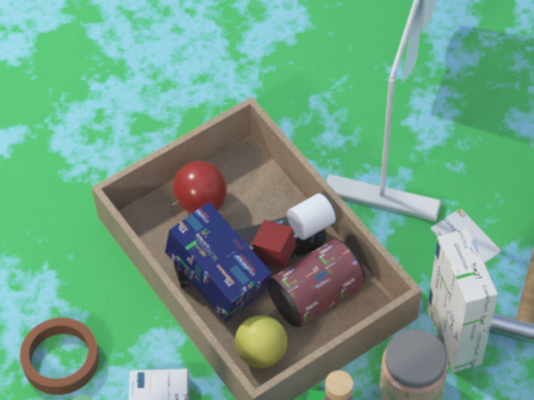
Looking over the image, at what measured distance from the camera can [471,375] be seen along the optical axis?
1.830 meters

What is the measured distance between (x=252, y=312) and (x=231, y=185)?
0.203m

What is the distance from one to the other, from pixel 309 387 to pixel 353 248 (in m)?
0.210

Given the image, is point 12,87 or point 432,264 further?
point 12,87

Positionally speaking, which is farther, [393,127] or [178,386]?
[393,127]

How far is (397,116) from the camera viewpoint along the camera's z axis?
80.96 inches

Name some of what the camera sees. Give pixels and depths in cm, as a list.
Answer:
- block (274, 243): 183.1 cm

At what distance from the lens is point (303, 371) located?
1.768m

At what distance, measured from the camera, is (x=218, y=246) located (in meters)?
1.816

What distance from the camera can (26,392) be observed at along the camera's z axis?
1830 millimetres

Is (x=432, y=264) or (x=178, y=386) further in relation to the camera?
(x=432, y=264)

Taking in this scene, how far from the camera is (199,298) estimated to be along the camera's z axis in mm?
1896

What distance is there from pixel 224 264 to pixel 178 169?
0.762 ft

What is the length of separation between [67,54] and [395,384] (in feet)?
2.451

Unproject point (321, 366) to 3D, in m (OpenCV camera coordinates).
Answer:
(0.068, 0.208, 1.793)

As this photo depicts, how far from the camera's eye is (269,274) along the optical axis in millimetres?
1810

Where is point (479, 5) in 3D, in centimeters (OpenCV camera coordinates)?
(32.1, -29.5, 216.7)

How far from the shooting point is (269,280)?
1832 millimetres
